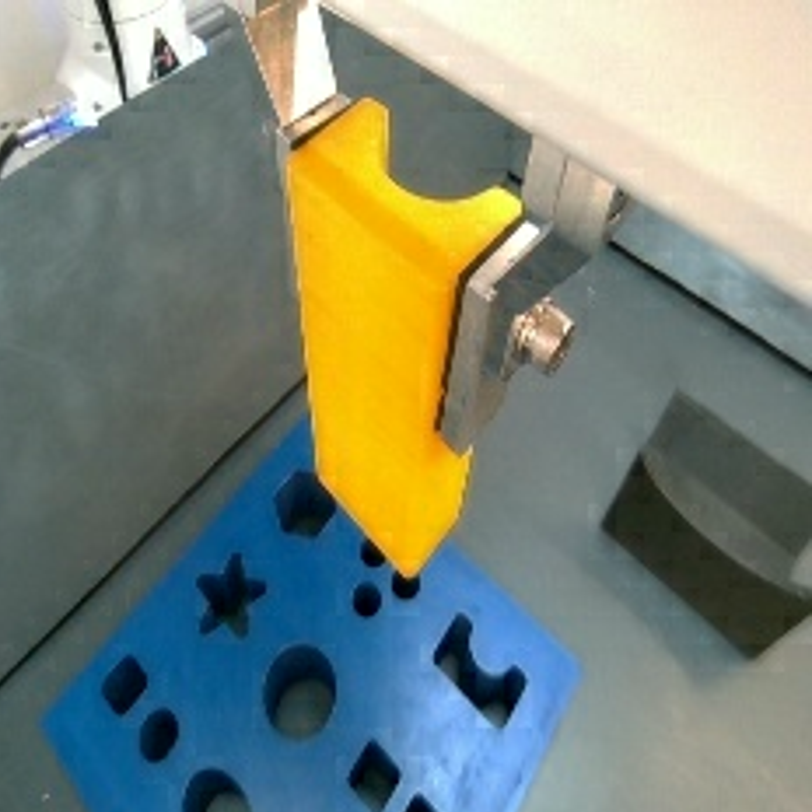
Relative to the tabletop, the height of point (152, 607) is 4.9 cm.
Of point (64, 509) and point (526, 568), point (526, 568) is lower.
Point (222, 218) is 10.0 cm above the tabletop.
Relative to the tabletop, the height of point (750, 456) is 2.8 cm.
